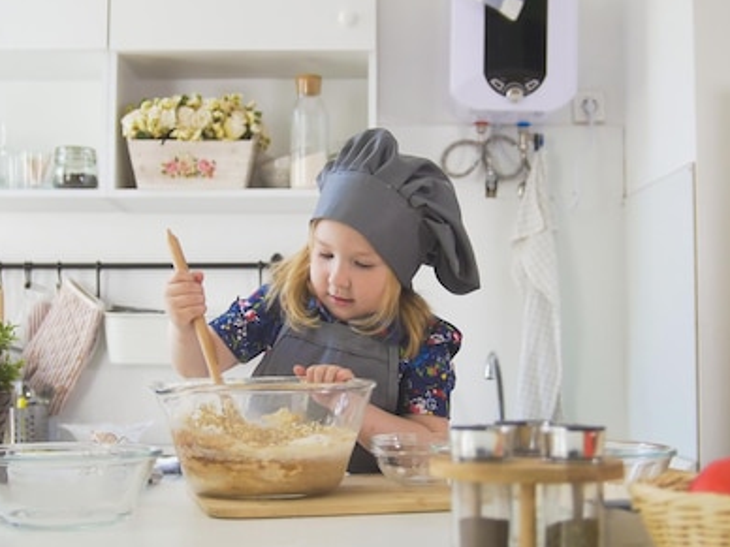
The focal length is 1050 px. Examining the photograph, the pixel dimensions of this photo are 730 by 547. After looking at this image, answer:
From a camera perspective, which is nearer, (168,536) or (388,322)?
(168,536)

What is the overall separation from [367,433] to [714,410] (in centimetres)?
90

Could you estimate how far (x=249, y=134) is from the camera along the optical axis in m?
2.28

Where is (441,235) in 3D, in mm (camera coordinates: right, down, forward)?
(109, -54, 1514)

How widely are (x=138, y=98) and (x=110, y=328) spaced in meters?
0.55

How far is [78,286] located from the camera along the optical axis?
2486 mm

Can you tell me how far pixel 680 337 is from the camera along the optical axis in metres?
2.14

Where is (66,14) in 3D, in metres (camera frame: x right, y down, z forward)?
(-0.65, -0.56, 2.29)

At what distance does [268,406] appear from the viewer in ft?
3.36

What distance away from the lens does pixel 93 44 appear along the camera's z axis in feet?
7.49

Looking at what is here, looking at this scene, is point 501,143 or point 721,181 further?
point 501,143

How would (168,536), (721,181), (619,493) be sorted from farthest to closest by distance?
1. (721,181)
2. (619,493)
3. (168,536)

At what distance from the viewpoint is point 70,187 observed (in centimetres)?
233

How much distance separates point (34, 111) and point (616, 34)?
1.42 meters

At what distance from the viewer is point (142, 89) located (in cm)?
253

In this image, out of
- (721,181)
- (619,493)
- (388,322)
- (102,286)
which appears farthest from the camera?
(102,286)

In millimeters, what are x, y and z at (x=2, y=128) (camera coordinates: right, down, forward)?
(-859, -344, 2485)

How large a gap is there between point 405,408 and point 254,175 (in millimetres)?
923

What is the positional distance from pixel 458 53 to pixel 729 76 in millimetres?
583

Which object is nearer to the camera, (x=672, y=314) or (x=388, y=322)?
(x=388, y=322)

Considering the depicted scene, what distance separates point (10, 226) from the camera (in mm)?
2519

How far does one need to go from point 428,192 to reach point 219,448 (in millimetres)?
643

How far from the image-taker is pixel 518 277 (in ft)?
8.10
